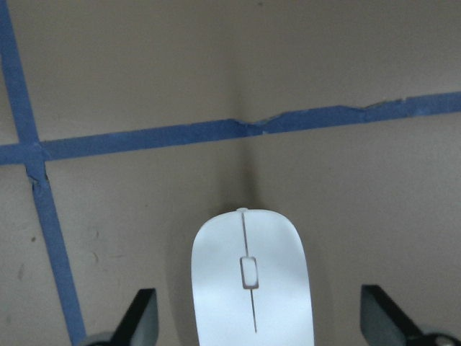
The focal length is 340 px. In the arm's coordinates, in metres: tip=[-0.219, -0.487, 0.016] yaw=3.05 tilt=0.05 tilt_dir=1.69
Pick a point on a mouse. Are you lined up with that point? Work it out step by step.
Mouse: at (252, 281)
Going straight down, the gripper lands at: (256, 293)
Offset right in the picture ≈ -0.002 m
Offset up in the picture ≈ 0.006 m
Picture right, in the arm's axes = (cos(yaw), sin(yaw)) = (cos(3.05), sin(3.05)) = (-0.996, 0.091)
Picture up, in the arm's axes = (-sin(yaw), cos(yaw)) = (-0.091, -0.996)
Move = offset right × picture right + offset up × picture up = -0.002 × (-0.996, 0.091) + 0.006 × (-0.091, -0.996) = (0.001, -0.006) m
Target = tip + move = (-0.219, -0.487) + (0.001, -0.006) = (-0.218, -0.493) m
Length of the move = √(0.001² + (-0.006)²) = 0.006 m
Lined up (within 0.02 m)? 0.006 < 0.02, so yes
